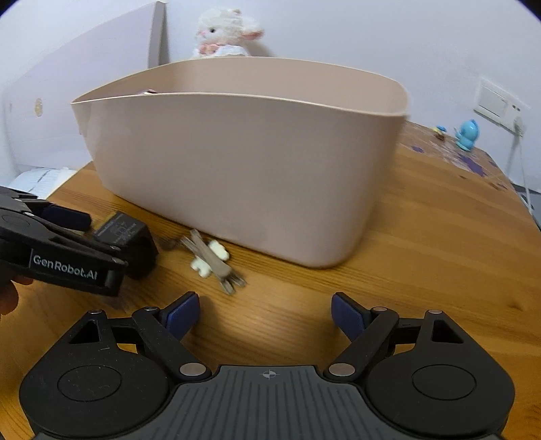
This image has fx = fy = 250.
Operator: Is it the plush sheep near <226, 32> or the black box near <125, 233> that's closer to the camera?
Robot: The black box
Operator: Is it pixel <281, 335> or the blue figurine near <468, 134> that's closer to the camera?
Robot: Pixel <281, 335>
Operator: Is it pixel <287, 318> or the basket near <243, 169> that's closer to the camera?
Robot: The basket near <243, 169>
